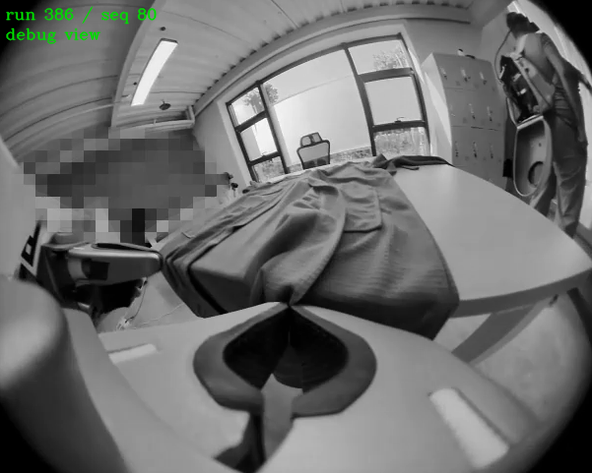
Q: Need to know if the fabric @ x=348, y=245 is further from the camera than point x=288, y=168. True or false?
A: False
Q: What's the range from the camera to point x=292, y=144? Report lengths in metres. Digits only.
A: 2.56
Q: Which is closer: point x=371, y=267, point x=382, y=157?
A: point x=371, y=267
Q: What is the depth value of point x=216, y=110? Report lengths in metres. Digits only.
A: 2.30
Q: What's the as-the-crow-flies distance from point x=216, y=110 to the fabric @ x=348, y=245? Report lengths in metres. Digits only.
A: 3.85
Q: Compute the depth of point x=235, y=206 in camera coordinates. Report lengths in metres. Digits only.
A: 0.47
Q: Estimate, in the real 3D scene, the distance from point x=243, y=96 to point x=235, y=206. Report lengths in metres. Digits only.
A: 3.42
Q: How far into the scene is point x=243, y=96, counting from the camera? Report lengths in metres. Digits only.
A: 2.25
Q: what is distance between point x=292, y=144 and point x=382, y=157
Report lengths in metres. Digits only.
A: 2.55
